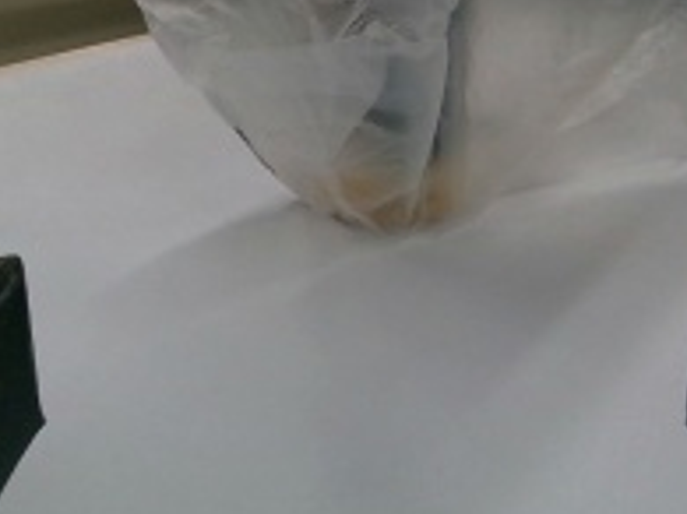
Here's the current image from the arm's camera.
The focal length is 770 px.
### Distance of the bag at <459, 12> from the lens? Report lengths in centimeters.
I'd estimate 27.5 centimeters.

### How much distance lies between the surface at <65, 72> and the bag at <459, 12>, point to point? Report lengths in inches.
11.4 inches or so.

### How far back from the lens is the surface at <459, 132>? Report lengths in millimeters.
It's 305 millimeters away.

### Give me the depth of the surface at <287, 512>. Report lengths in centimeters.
Roughly 20.3 centimeters from the viewpoint.

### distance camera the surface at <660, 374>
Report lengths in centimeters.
Close to 25.7 centimeters.

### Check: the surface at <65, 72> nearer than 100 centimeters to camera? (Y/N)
Y

